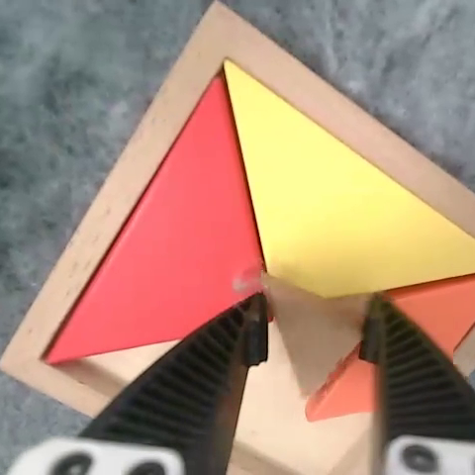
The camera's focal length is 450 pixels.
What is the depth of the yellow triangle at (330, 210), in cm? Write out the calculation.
Real span ~ 4.1 cm
Endpoints: (282, 277), (367, 161)
Span in pixels = sqrt((367 - 282)**2 + (277 - 161)**2) = 144 px
Distance = focal length * real span / span in pixels = 450 * 4.1 / 144 = 12.8 cm
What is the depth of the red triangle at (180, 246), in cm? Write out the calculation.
Real span ~ 3.4 cm
Endpoints: (130, 216), (233, 278)
Span in pixels = sqrt((233 - 130)**2 + (278 - 216)**2) = 120 px
Distance = focal length * real span / span in pixels = 450 * 3.4 / 120 = 12.8 cm
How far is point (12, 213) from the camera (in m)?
0.135
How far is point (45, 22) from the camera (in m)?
0.122
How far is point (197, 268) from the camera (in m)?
0.131
